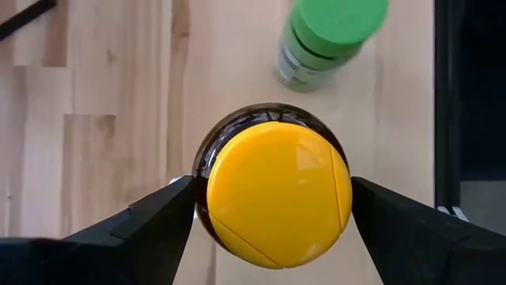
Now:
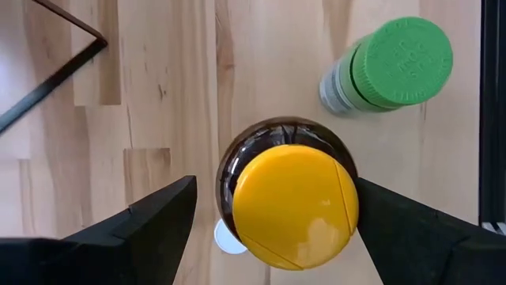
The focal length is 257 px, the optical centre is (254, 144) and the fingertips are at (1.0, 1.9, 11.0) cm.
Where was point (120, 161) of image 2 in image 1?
[60, 127]
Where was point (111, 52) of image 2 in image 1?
[60, 12]
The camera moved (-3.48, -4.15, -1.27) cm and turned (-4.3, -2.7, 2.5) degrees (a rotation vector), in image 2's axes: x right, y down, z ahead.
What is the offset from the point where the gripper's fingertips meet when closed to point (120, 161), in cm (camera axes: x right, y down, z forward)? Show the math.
Match in image 1: (60, 127)
Lens distortion: small
With the camera's turn undone = (60, 127) rotated by (4.3, 2.7, -2.5) degrees = (76, 116)
Disparity in y = 116 − 161 = -45 px
Pixels from centre = 116 − 144 = -28 px
Depth = (focal length × move down − pixels from centre × move ahead) / disparity = (257 × (-4.15) − (-28) × (-1.27)) / (-45) = (-1066.55 − 35.56) / (-45) = -1102.11 / (-45) = 24.5 cm
Right of the camera = (x − centre x) × depth / focal length = (120 − 254) × 24.5 / 257 = -12.8 cm
Down from the camera = (y − centre y) × depth / focal length = (161 − 144) × 24.5 / 257 = 1.6 cm
From the fingertips = (right, down, depth) − fingertips = (-12.8, 1.6, 24.5) − (1.0, 1.9, 11.0) = (-13.8, -0.3, 13.5) cm
Between the fingers? no
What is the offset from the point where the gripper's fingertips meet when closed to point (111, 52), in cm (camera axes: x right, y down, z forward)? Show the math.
Match in image 1: (60, 12)
Lens distortion: small
With the camera's turn undone = (60, 12) rotated by (4.3, 2.7, -2.5) degrees = (65, 0)
Disparity in y = 0 − 52 = -52 px
Pixels from centre = 0 − 144 = -144 px
Depth = (focal length × move down − pixels from centre × move ahead) / disparity = (257 × (-4.15) − (-144) × (-1.27)) / (-52) = (-1066.55 − 182.88) / (-52) = -1249.43 / (-52) = 24.0 cm
Right of the camera ≈ -13.5 cm
Down from the camera ≈ -8.7 cm
From the fingertips = (right, down, depth) − fingertips = (-13.5, -8.7, 24.0) − (1.0, 1.9, 11.0) = (-14.5, -10.6, 13.0) cm
Between the fingers? no
